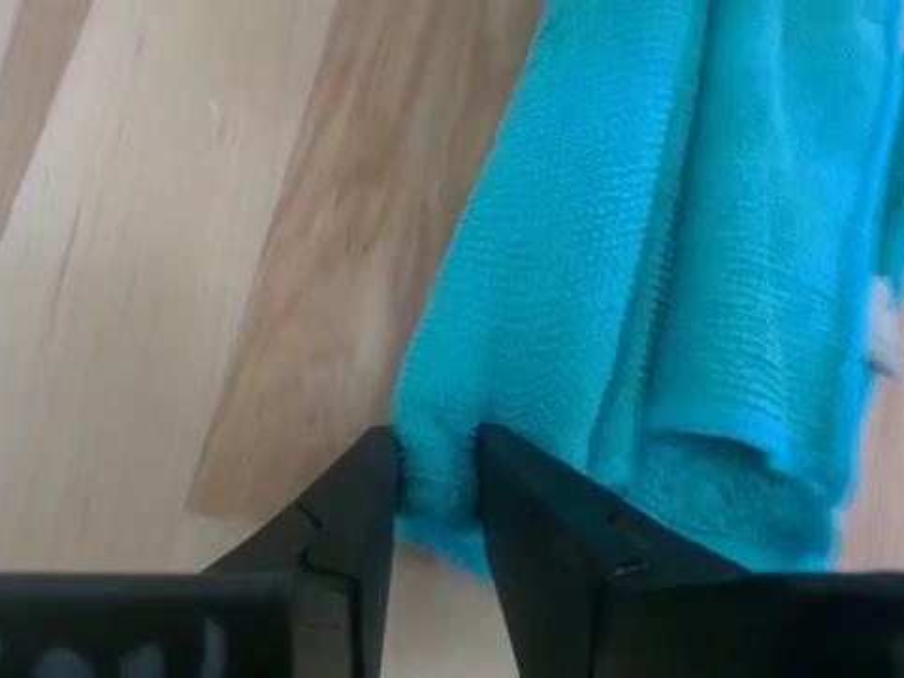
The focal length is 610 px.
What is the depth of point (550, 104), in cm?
11.3
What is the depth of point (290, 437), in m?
0.110
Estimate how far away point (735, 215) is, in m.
0.110
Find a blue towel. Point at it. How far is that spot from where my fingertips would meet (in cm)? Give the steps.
Where the fingertips would meet: at (434, 446), depth ≈ 10.9 cm
Blue towel: at (716, 166), depth ≈ 11.2 cm
Ahead = object depth - fingertip depth = 11.2 - 10.9 = 0.3 cm
Right of the fingertips ≈ 5.3 cm
Down from the fingertips ≈ -5.1 cm
Distance = sqrt(ahead^2 + right^2 + down^2) = sqrt(0.3^2 + 5.3^2 + (-5.1)^2) = 7.4 cm
